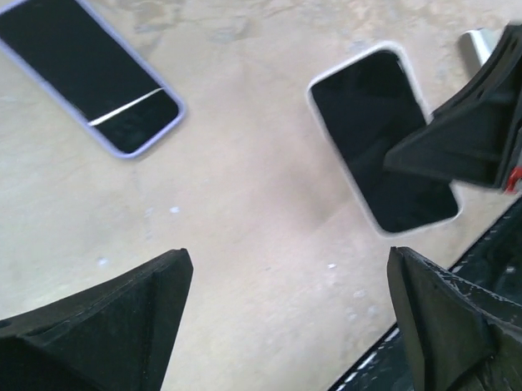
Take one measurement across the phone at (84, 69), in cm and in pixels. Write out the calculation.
Actual size ~ 7.6 cm
Edges: (56, 98), (118, 35)
Apparent size = sqrt((118 - 56)**2 + (98 - 35)**2) = 88 px
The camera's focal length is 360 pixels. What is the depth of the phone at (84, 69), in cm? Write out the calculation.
Depth = focal length * actual size / apparent size = 360 * 7.6 / 88 = 31.1 cm
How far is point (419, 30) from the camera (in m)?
0.466
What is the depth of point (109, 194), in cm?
30.3
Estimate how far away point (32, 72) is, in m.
0.284
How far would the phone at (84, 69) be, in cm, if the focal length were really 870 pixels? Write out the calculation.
Depth = focal length * actual size / apparent size = 870 * 7.6 / 88 = 75.1 cm
